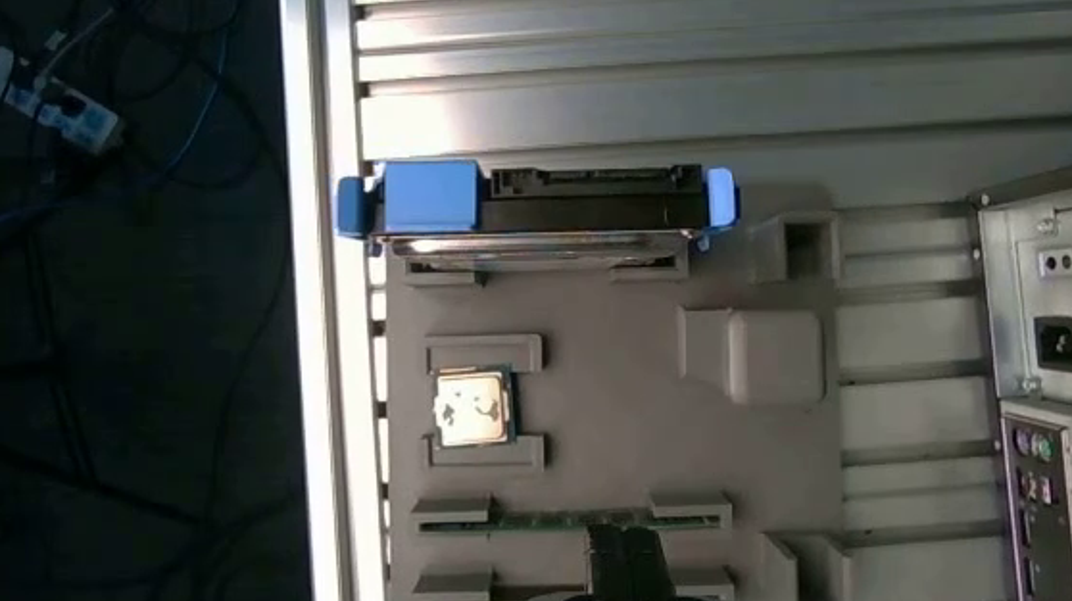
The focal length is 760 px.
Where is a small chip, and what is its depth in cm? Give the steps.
Position in the image: (471, 396)
Endpoints: (471, 369), (474, 444)
Span in pixels = sqrt((474 - 471)^2 + (444 - 369)^2) = 75 px
Real span ≈ 3.5 cm
Depth = focal length * real span / span in pixels = 760 * 3.5 / 75 = 35.5 cm
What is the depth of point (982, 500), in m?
0.371
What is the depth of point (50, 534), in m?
1.175
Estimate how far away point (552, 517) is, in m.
0.356
